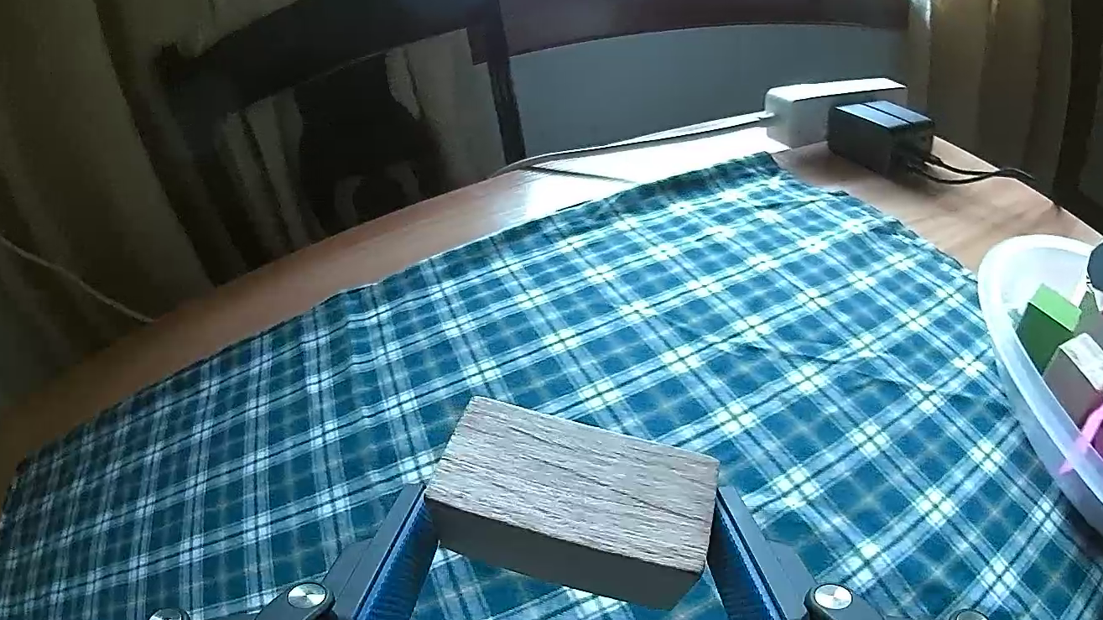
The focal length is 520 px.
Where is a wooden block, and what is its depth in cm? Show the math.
Position in the image: (535, 494)
Edge pixels: (436, 468), (707, 539)
Size in the image = √((707 − 436)² + (539 − 468)²) = 280 px
Actual size ≈ 5.8 cm
Distance = focal length × actual size ÷ size in the image = 520 × 5.8 ÷ 280 = 10.8 cm
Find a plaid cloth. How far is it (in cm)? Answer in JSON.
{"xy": [741, 313], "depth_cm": 23.3}
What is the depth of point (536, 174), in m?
0.39
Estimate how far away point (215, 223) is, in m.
0.49
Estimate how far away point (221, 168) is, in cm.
47.5
